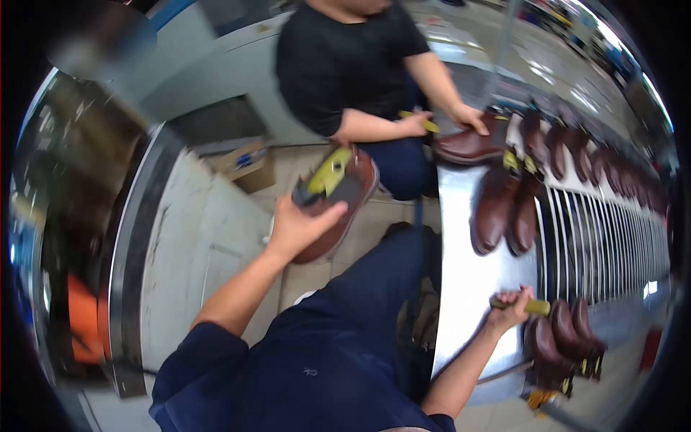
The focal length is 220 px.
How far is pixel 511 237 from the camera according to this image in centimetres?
45.5

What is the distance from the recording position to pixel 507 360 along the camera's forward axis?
375mm

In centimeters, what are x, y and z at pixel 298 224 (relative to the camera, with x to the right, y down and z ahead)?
(-7.3, 0.4, 31.8)

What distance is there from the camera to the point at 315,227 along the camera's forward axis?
326mm

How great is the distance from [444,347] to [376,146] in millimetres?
595

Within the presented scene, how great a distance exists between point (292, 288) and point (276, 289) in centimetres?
14.3

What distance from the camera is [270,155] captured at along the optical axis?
5.020 feet

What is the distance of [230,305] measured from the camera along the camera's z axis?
0.994 feet

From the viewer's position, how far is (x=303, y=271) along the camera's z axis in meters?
1.25

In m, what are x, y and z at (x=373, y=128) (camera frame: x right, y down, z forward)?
(0.069, -0.260, 0.567)

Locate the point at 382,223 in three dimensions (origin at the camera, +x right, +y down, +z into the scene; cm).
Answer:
(20.6, 0.4, 133.5)

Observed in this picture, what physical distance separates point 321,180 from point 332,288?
1.117ft

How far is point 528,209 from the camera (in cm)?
43.8

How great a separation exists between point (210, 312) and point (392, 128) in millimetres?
624

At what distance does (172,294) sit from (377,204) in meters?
1.12

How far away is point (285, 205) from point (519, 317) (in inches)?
20.45

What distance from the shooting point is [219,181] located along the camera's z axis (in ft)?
2.29

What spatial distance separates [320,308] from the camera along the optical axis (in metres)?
0.48
